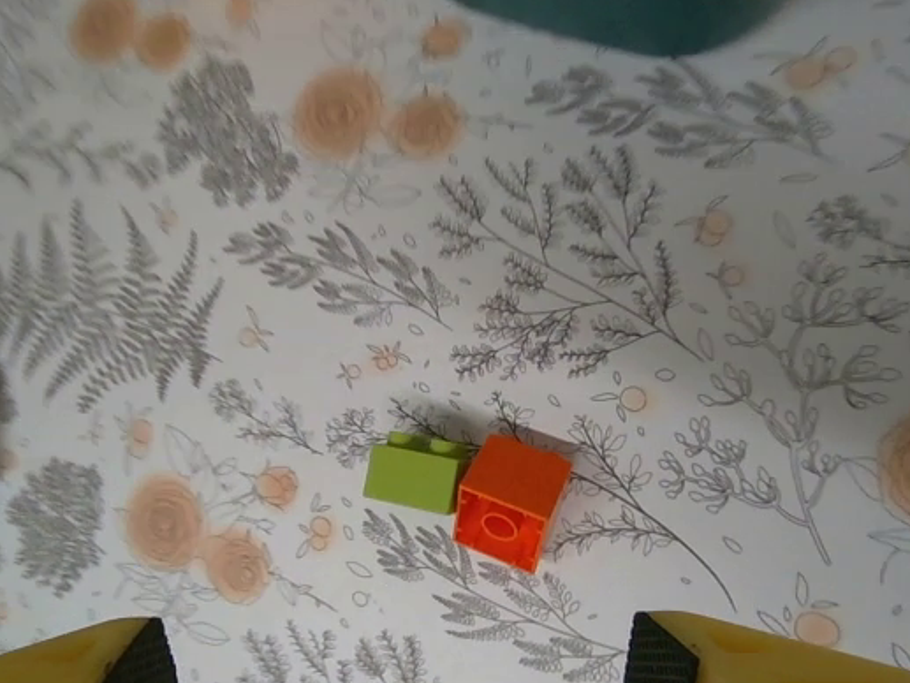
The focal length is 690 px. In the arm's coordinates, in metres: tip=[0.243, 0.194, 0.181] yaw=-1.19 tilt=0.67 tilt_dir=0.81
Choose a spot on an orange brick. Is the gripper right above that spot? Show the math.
Orange brick: pixel (514, 500)
Going straight down, the gripper lands at: (538, 553)
Gap right in the image ≈ -0.005 m
Gap up in the image ≈ 0.018 m
Image right, in the arm's axes = (cos(yaw), sin(yaw)) = (cos(-1.19), sin(-1.19)) = (0.372, -0.928)
Image up, in the arm's axes = (-sin(yaw), cos(yaw)) = (0.928, 0.372)
Move = gap right × image right + gap up × image up = -0.005 × (0.372, -0.928) + 0.018 × (0.928, 0.372) = (0.015, 0.011) m
Goal = tip + move = (0.243, 0.194) + (0.015, 0.011) = (0.258, 0.205) m
Distance to move = √(0.015² + 0.011²) = 0.019 m
Lined up (within 0.02 m)? 0.019 < 0.02, so yes
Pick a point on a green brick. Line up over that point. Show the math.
Green brick: pixel (414, 470)
Going straight down, the gripper lands at: (538, 553)
Gap right in the image ≈ -0.039 m
Gap up in the image ≈ 0.030 m
Image right, in the arm's axes = (cos(yaw), sin(yaw)) = (cos(-1.19), sin(-1.19)) = (0.372, -0.928)
Image up, in the arm's axes = (-sin(yaw), cos(yaw)) = (0.928, 0.372)
Move = gap right × image right + gap up × image up = -0.039 × (0.372, -0.928) + 0.030 × (0.928, 0.372) = (0.013, 0.047) m
Goal = tip + move = (0.243, 0.194) + (0.013, 0.047) = (0.256, 0.241) m
Distance to move = √(0.013² + 0.047²) = 0.049 m
Lined up before moving (within 0.02 m)? 0.049 ≥ 0.02, so no
